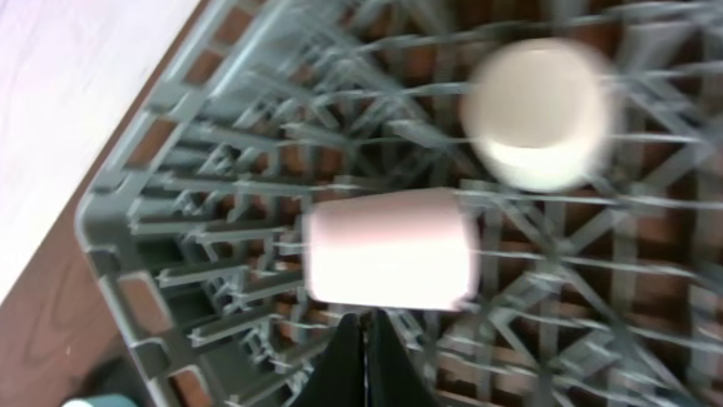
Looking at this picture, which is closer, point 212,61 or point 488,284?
point 488,284

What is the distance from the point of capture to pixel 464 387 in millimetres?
288

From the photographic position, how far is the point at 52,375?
21.36 inches

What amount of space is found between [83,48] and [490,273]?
42.9cm

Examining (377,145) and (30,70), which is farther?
(30,70)

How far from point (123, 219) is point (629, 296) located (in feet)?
1.34

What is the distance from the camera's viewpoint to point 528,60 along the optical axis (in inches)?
7.09

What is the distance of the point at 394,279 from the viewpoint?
211mm

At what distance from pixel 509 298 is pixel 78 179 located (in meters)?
0.53

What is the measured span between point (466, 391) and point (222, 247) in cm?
24.9

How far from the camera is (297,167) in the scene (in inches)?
13.97

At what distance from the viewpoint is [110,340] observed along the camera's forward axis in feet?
1.59

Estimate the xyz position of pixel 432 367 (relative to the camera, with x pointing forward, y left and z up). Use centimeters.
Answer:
(29.3, -5.1, -11.8)

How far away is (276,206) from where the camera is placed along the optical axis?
0.36 meters

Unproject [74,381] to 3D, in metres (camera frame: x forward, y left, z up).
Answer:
(0.518, 0.369, -0.229)

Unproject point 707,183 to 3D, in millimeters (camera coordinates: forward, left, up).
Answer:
(229, -195, 11)

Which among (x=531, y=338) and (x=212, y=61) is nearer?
(x=531, y=338)

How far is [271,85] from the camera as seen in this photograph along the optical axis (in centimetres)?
35.0

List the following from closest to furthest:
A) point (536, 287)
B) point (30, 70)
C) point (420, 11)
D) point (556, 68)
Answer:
point (556, 68) → point (536, 287) → point (420, 11) → point (30, 70)

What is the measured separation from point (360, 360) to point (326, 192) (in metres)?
0.27

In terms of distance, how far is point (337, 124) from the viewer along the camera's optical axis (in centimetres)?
33.0

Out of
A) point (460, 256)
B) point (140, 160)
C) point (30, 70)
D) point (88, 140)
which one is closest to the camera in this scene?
point (460, 256)

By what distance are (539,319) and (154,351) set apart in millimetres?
286
